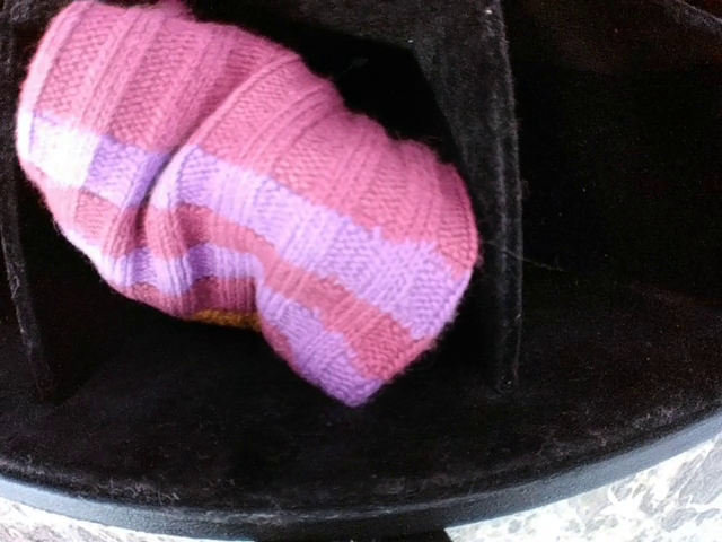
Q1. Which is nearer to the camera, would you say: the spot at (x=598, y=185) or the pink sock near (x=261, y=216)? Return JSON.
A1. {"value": "pink sock near (x=261, y=216)"}

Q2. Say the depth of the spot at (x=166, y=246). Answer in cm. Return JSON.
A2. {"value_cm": 5.4}

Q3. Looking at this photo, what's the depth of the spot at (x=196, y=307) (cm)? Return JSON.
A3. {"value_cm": 6.1}

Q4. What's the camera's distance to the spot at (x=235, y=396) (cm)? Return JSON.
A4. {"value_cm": 6.1}

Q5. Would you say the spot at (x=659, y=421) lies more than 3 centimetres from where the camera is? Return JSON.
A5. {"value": true}

